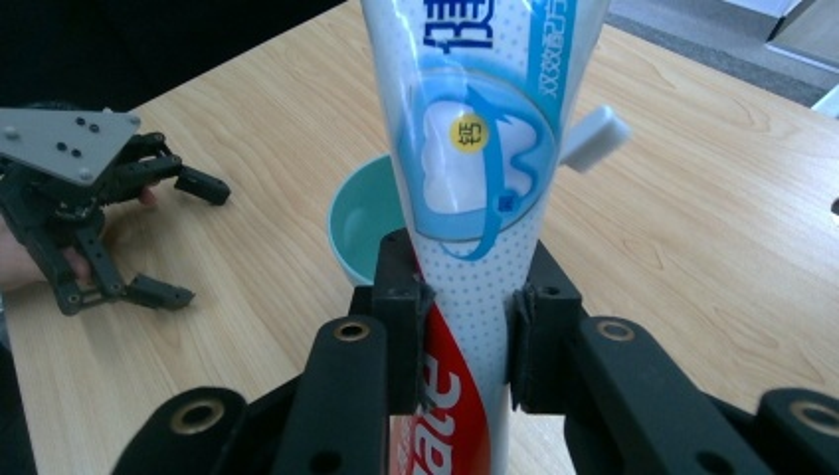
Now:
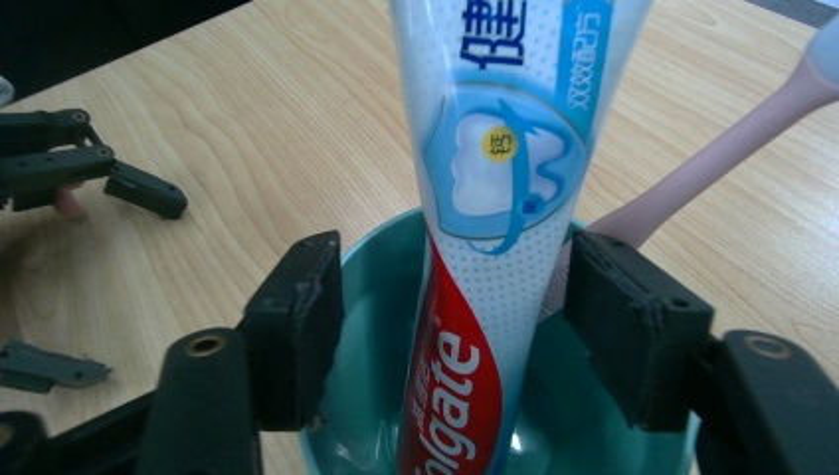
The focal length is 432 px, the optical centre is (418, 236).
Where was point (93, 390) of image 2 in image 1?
[181, 313]
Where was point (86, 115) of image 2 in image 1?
[162, 136]
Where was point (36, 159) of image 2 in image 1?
[138, 165]
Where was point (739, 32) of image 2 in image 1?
[614, 55]
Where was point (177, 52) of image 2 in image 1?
[205, 87]
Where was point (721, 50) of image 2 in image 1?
[600, 68]
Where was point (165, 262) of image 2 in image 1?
[217, 233]
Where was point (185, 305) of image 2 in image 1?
[235, 259]
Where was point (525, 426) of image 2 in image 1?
hidden
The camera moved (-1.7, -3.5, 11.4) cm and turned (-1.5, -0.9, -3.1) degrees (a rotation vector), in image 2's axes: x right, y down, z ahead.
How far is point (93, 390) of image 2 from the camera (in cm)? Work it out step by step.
Same point in image 1: (181, 313)
Lens distortion: small
Corrected for the turn = (181, 313) rotated by (1.5, 0.9, 3.1) degrees = (187, 288)
Disparity in y = 288 - 390 = -102 px
Pixels from centre = 288 - 236 = 52 px
Depth = (focal length * move down - pixels from centre * move ahead) / disparity = (432 * (-3.5) - 52 * 11.4) / (-102) = (-1512 - 592.8) / (-102) = -2104.8 / (-102) = 20.6 cm
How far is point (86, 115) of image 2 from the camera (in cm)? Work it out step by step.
Same point in image 1: (162, 136)
Lens distortion: small
Corrected for the turn = (162, 136) rotated by (1.5, 0.9, 3.1) degrees = (175, 111)
Disparity in x = 175 - 86 = 89 px
Pixels from centre = 175 - 418 = -243 px
Depth = (focal length * move right - pixels from centre * move ahead) / disparity = (432 * (-1.7) - (-243) * 11.4) / 89 = (-734.4 - (-2770.2)) / 89 = 2035.8 / 89 = 22.9 cm
